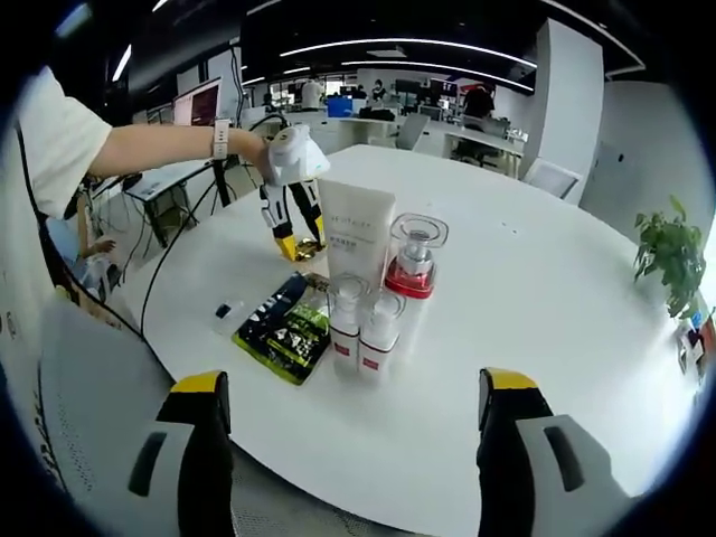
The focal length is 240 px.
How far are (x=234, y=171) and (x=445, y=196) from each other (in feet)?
11.680

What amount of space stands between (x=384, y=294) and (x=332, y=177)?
0.610 meters

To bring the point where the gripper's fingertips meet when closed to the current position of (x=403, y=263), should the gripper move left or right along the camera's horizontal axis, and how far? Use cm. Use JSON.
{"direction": "right", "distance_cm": 2.4}

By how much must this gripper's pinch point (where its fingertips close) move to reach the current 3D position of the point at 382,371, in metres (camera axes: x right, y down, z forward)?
(0.014, 0.040, 0.077)

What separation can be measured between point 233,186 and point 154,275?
2.763 metres

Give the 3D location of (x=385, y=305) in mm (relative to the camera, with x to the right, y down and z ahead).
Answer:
(22, 26, 165)

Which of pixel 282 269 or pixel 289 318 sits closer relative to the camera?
pixel 289 318

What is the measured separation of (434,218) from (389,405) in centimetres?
41.0

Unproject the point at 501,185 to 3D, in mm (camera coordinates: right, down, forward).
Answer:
(561, -321, 738)

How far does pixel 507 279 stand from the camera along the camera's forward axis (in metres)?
0.352

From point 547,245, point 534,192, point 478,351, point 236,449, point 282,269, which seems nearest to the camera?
point 236,449

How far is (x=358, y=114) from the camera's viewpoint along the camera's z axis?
2.343m

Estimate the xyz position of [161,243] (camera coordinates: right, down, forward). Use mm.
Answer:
(-1445, -194, 1332)

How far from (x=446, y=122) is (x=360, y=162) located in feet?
9.884

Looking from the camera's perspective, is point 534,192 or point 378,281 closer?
point 378,281

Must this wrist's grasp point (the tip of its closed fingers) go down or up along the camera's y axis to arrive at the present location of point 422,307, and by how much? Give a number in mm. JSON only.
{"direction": "up", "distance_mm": 25}

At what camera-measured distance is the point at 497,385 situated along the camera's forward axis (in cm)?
8.2

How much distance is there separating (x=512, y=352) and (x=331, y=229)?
10.80 inches

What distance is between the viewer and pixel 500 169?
278.8 cm

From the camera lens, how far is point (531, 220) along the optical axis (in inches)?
20.87

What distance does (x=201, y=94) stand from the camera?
1.457 ft

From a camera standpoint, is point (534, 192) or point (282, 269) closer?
point (282, 269)

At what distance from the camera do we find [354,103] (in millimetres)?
2338

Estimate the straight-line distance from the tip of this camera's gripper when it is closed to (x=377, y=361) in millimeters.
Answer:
68

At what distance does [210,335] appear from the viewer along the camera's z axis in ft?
0.885

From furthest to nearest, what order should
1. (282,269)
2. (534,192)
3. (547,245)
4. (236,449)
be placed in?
(534,192) → (547,245) → (282,269) → (236,449)

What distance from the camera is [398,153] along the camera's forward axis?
95.4cm
